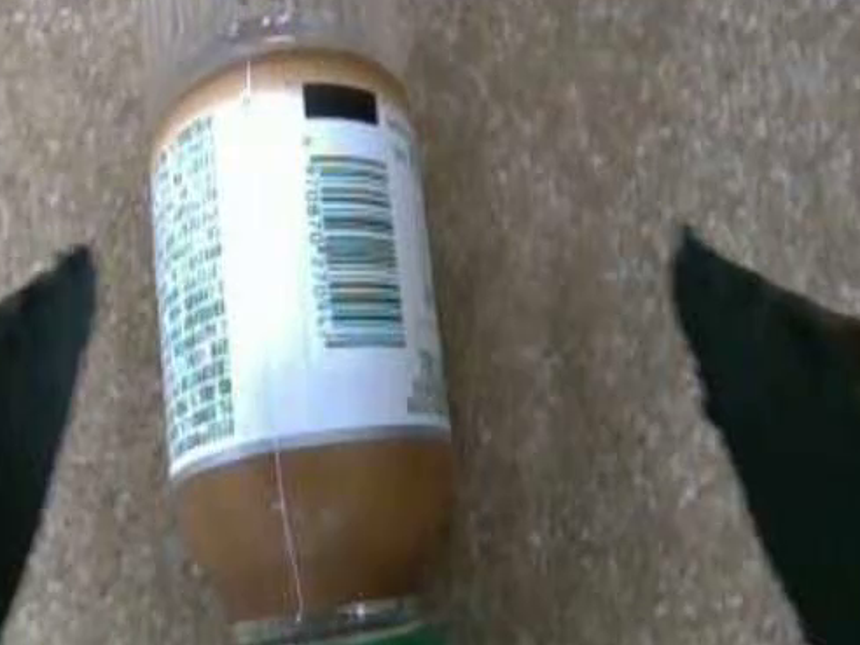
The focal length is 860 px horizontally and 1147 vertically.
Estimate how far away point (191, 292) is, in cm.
14.5
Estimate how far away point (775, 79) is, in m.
0.21
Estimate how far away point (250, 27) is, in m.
0.15
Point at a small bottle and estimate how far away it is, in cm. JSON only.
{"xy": [308, 432], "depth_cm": 13.4}
